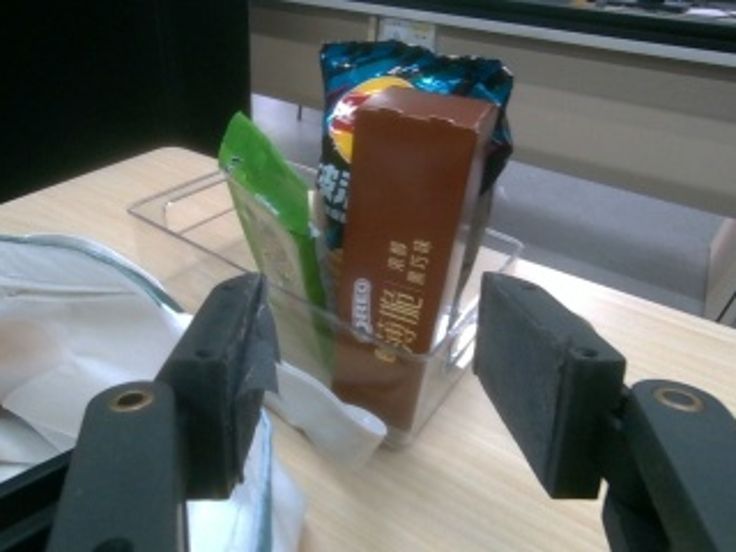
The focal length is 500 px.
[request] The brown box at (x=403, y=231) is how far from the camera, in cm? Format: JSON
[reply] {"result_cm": 23.5}
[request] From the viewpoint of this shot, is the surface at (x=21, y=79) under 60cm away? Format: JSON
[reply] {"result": false}
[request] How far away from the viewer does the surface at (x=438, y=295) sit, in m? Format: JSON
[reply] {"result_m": 0.247}
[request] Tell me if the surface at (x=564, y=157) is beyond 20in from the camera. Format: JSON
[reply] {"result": true}
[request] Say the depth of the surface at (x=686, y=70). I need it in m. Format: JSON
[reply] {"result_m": 1.265}
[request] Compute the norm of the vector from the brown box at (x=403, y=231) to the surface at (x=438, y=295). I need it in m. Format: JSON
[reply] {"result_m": 0.037}
